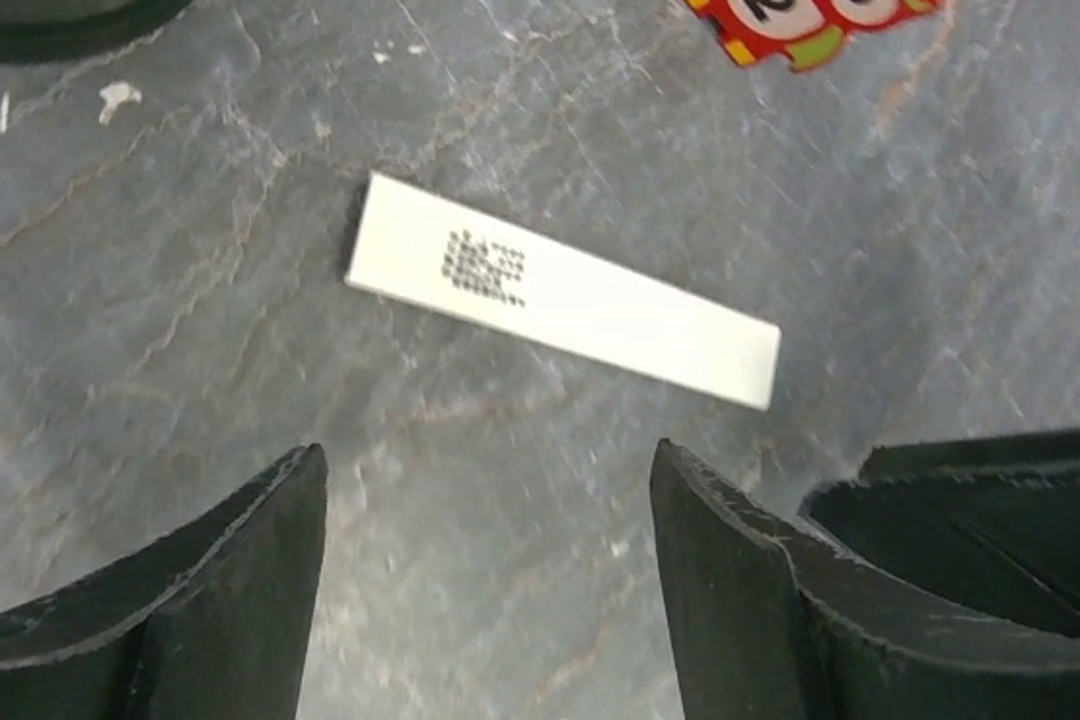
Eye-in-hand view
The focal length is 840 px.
sensor-to-strip distance	0.238 meters.
the strip_width	0.029 meters.
